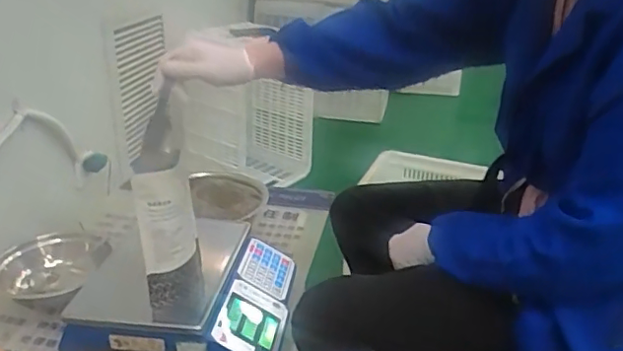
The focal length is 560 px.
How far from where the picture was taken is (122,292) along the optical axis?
121.3cm

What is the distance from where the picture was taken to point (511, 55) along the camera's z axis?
85.0 centimetres

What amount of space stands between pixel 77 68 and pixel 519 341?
140.3cm

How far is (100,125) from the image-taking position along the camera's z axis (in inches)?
64.28

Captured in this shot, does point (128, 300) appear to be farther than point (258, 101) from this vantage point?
No

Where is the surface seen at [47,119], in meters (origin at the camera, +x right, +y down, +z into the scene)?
(-0.654, -0.138, 1.387)

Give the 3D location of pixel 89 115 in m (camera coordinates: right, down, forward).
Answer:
(-0.651, -0.175, 1.636)

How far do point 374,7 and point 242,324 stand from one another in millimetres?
589

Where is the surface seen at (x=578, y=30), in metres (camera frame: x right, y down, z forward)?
(0.324, -0.177, 0.680)

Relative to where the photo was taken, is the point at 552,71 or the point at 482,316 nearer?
the point at 552,71

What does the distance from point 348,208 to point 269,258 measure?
0.239 m

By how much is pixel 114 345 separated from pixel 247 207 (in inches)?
18.04

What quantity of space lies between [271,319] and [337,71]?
16.37 inches

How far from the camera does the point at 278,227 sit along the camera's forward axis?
4.225 ft

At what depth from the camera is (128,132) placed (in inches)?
64.05

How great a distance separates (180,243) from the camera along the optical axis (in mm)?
835

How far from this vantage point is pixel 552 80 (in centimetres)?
73.7

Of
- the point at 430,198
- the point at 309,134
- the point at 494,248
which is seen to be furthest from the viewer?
the point at 309,134

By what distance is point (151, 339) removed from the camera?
2.721ft

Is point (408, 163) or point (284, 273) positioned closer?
point (284, 273)

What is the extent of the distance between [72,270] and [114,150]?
0.602m

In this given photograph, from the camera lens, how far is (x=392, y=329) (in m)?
0.909

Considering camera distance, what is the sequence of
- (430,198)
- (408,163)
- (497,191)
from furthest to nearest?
(408,163), (430,198), (497,191)
